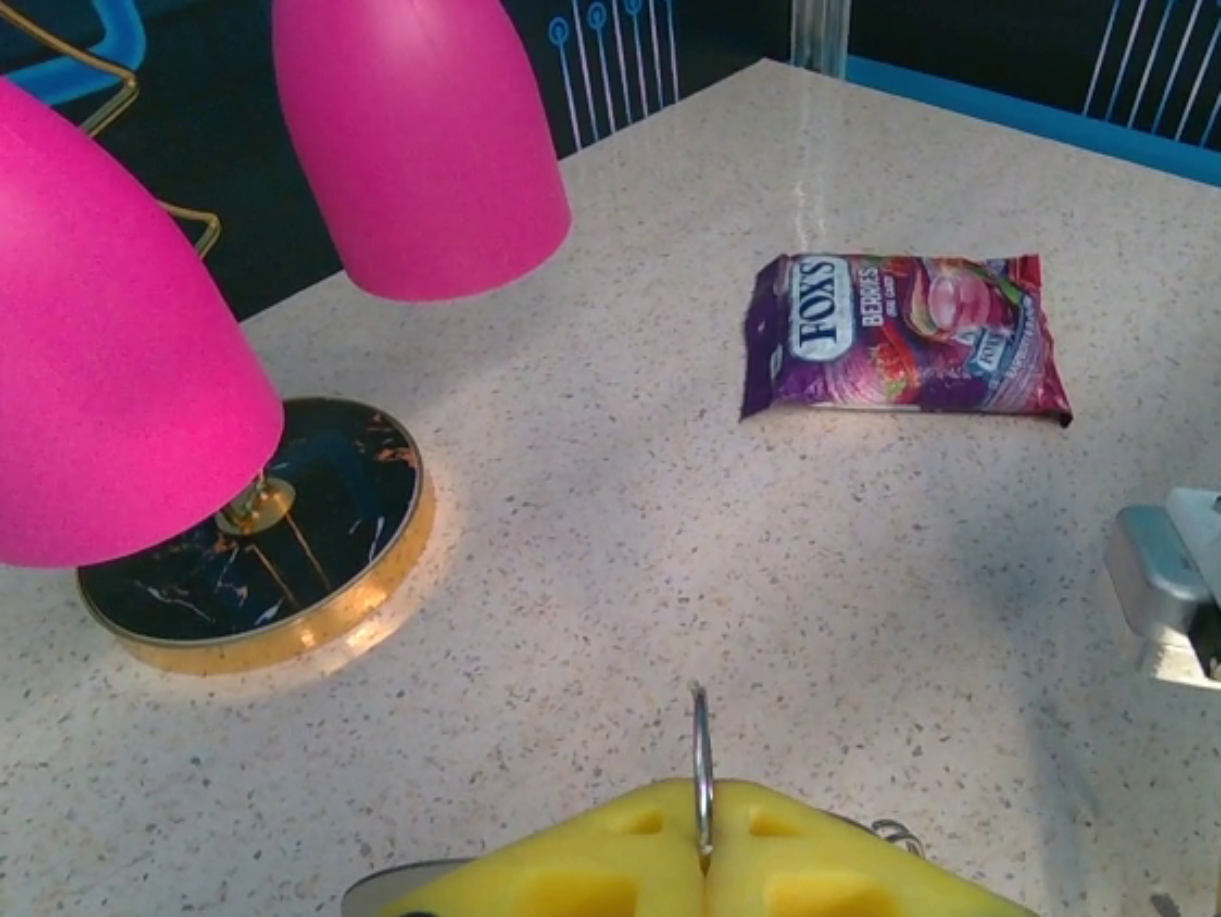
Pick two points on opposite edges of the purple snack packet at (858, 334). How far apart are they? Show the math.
True size ~ 16.0 cm
Edge pixels: (746, 331), (1050, 340)
Size in pixels = sqrt((1050 - 746)**2 + (340 - 331)**2) = 304 px
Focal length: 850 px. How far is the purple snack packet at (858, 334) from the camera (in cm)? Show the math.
Depth = focal length * true size / size in pixels = 850 * 16.0 / 304 = 44.7 cm
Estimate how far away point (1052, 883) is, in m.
0.278
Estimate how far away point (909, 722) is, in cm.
32.0
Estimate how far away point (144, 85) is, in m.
0.434
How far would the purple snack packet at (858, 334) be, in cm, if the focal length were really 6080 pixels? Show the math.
Depth = focal length * true size / size in pixels = 6080 * 16.0 / 304 = 320.0 cm
